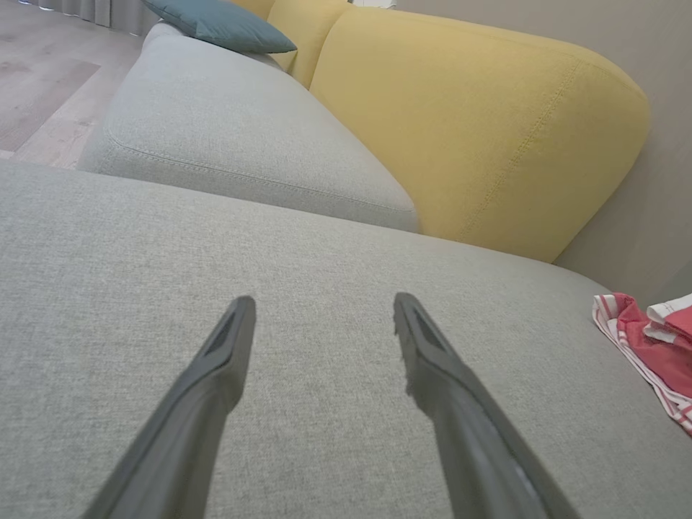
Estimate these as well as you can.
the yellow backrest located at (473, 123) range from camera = 0.658 m
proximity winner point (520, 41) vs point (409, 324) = point (409, 324)
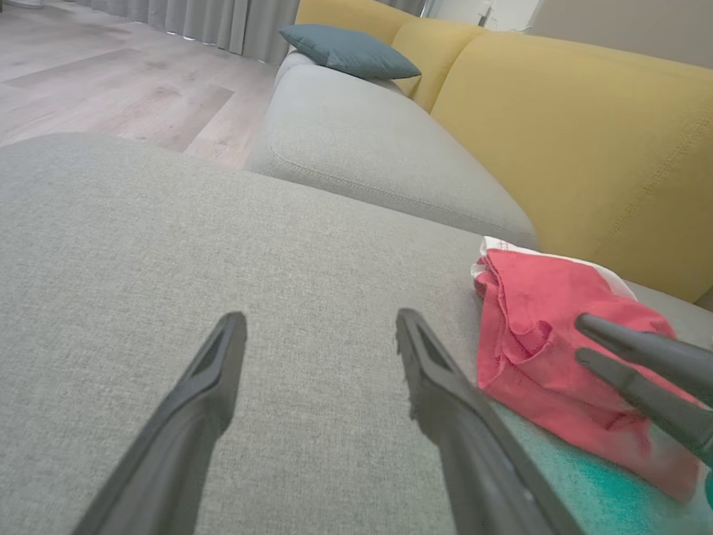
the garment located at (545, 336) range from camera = 0.245 m
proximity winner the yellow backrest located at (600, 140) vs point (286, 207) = point (286, 207)
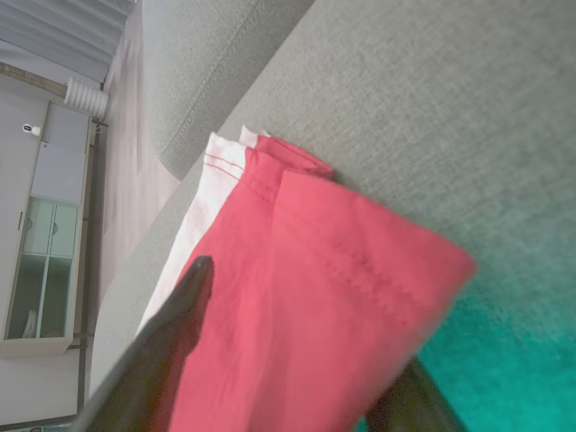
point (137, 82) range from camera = 2.111 m
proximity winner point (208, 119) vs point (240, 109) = point (240, 109)
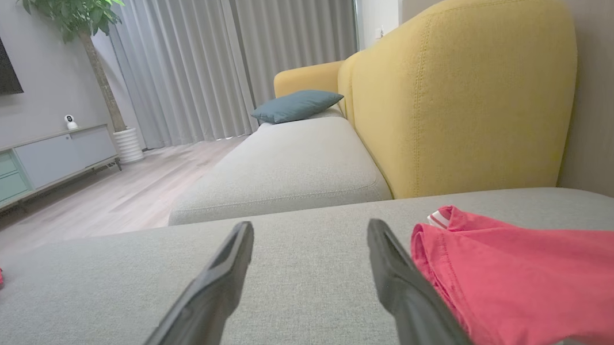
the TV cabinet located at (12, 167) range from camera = 1.912 m
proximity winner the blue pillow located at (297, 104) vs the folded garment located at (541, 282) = the folded garment
